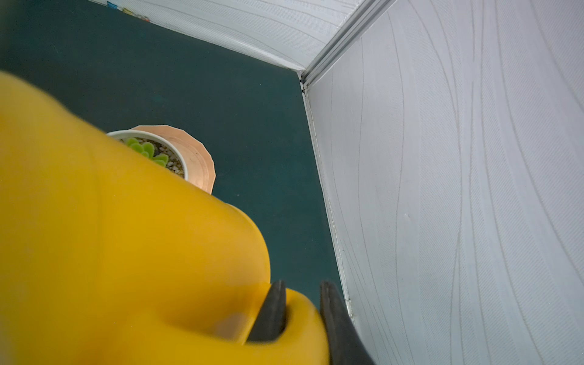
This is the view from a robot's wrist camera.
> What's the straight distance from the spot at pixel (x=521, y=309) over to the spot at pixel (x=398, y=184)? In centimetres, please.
22.0 centimetres
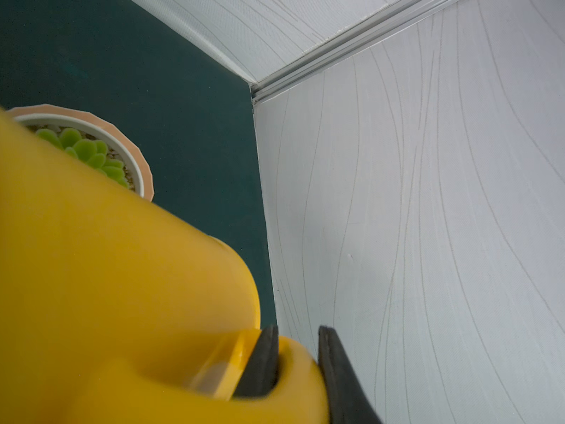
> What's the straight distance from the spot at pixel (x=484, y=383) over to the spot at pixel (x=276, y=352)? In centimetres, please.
44.3 centimetres
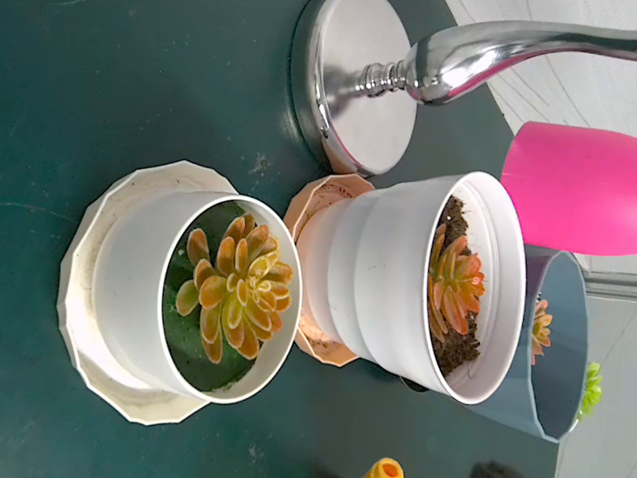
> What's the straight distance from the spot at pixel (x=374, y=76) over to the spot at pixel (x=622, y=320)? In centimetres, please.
72.6 centimetres
